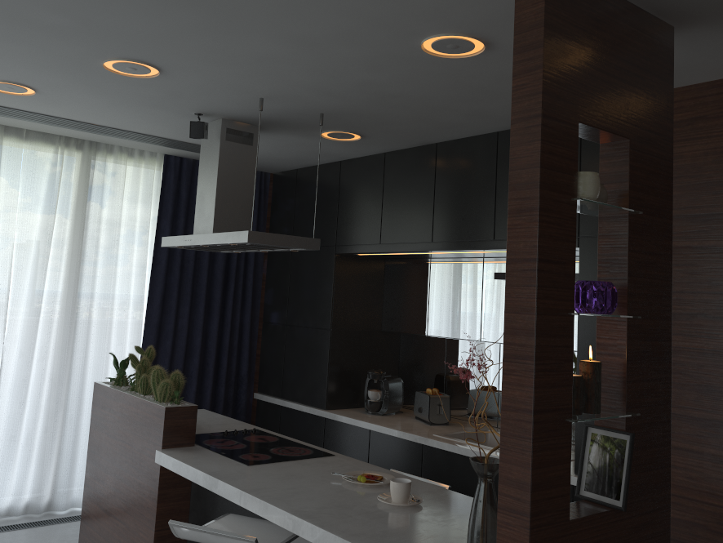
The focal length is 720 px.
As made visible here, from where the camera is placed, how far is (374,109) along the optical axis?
378 centimetres

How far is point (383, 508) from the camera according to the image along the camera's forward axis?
9.32ft

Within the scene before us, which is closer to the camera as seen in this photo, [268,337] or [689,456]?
[689,456]

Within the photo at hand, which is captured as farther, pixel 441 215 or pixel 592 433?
pixel 441 215

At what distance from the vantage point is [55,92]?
3.81 metres

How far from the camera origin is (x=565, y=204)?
6.64ft

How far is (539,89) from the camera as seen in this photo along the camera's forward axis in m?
1.97

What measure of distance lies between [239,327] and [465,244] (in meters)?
2.34

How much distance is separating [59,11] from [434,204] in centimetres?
246

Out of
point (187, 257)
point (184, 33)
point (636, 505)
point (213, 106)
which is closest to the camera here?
point (636, 505)

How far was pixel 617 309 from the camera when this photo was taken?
2.25 metres

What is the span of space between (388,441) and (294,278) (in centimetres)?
156

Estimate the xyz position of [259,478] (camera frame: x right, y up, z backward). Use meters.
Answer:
(-0.44, -0.89, -3.19)

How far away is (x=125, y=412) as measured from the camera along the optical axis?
4.06 m

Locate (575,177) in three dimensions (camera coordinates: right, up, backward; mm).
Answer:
(619, 271, -2058)

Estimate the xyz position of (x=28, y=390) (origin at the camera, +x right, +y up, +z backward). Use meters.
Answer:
(-2.22, -0.79, -4.92)

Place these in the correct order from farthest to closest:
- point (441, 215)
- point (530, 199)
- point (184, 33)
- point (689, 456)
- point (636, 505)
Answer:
point (441, 215) → point (689, 456) → point (184, 33) → point (636, 505) → point (530, 199)

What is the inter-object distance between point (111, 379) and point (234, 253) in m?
1.74

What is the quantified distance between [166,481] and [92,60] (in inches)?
80.9

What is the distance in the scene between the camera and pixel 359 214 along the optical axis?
16.5 feet

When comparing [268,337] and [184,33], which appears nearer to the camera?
[184,33]

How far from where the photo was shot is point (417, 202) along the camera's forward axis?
4.57 metres

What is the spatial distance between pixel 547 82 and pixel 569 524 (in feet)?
4.00
